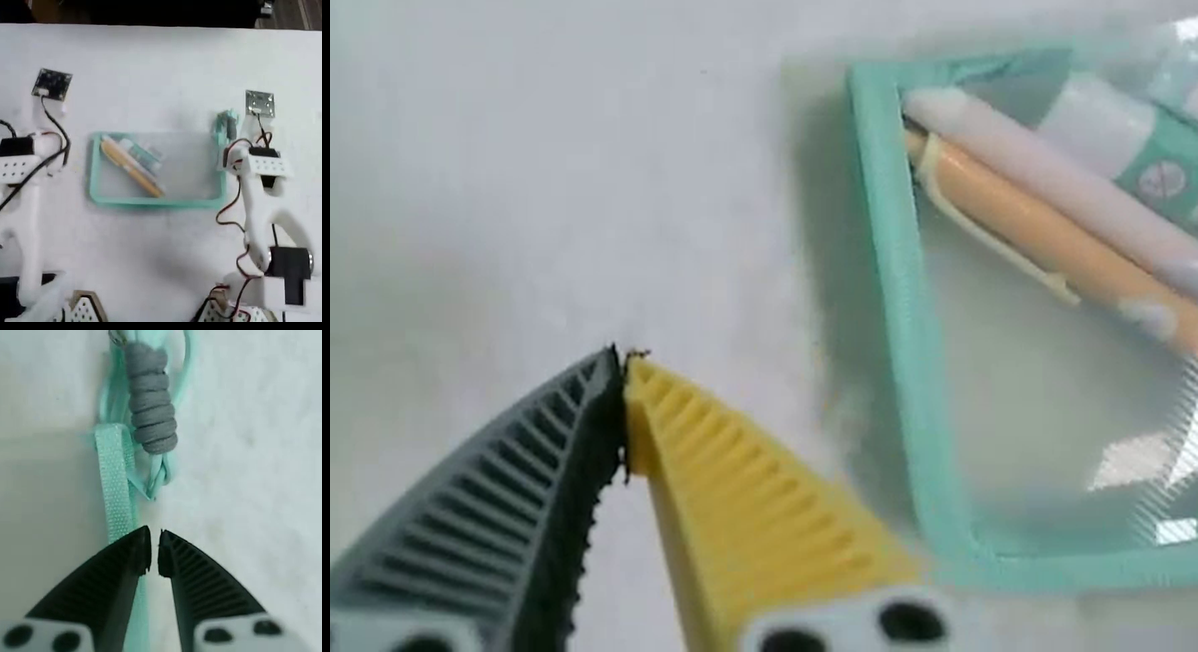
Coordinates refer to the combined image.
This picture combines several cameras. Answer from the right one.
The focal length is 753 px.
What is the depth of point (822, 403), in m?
0.20
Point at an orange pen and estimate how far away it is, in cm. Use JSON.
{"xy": [1026, 259], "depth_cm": 18.2}
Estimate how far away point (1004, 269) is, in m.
0.20
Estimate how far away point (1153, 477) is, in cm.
18.8
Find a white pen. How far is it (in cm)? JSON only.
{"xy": [1077, 193], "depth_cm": 17.1}
